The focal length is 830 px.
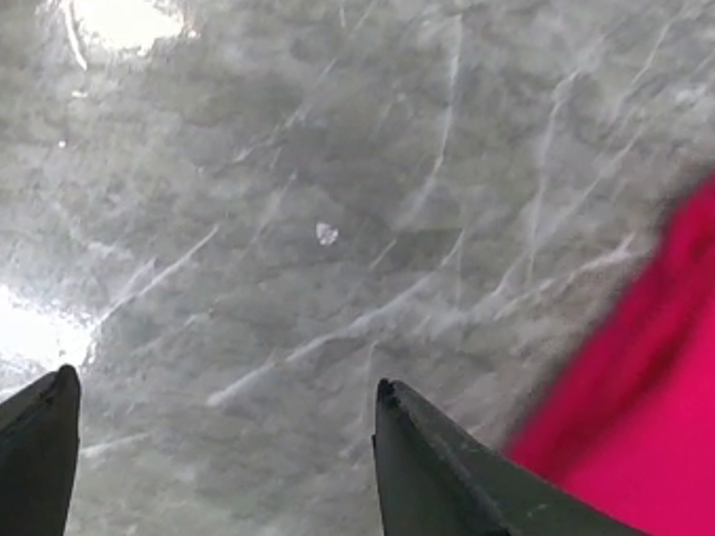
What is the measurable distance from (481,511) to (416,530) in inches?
1.14

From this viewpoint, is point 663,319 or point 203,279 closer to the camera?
point 203,279

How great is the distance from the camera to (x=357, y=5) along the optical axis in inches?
9.56

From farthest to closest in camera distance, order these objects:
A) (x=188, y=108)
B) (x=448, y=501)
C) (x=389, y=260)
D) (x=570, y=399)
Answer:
(x=570, y=399)
(x=389, y=260)
(x=188, y=108)
(x=448, y=501)

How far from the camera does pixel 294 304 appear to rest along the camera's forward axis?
0.854 ft

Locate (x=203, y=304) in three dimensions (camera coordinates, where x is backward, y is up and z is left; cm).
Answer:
(-25.5, -1.2, 4.8)

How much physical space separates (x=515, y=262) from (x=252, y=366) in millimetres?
90

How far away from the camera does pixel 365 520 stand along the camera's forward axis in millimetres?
283

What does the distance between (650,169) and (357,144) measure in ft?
0.307

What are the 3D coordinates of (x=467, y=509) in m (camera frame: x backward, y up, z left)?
(-0.089, -0.026, -0.012)

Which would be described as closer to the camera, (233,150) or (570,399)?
(233,150)

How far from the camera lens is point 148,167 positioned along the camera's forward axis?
0.242m

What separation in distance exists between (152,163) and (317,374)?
8.5cm

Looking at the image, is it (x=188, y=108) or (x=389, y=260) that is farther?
(x=389, y=260)

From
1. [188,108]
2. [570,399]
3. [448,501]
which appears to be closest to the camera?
[448,501]

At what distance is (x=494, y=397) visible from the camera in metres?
0.280

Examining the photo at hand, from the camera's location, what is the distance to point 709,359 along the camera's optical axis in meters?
0.285

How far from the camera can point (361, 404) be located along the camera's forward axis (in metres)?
0.272

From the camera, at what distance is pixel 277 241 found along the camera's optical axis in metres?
0.255

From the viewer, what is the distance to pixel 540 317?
276 mm

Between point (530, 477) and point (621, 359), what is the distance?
19.5 centimetres

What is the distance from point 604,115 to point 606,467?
117mm

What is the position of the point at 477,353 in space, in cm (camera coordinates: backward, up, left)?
(-27.5, -2.8, -3.9)
